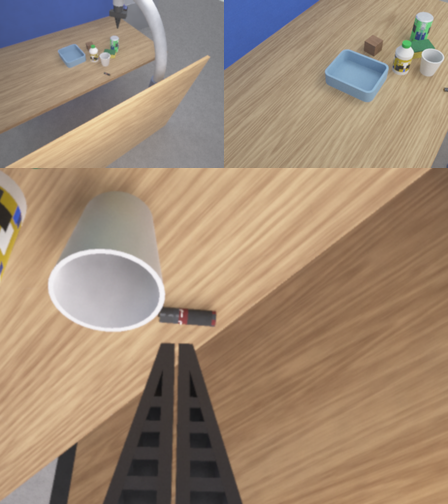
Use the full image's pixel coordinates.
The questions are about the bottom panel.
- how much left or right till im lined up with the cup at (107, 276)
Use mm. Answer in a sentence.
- The off-center distance of the cup at (107, 276) from the gripper centerline is 55 mm left.
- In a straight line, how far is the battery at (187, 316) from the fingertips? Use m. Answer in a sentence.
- The separation between the fingertips and the battery at (187, 316) measures 0.312 m.
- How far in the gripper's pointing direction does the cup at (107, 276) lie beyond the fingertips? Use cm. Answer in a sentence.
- The axial distance from the jaws to the cup at (107, 276) is 19.8 cm.
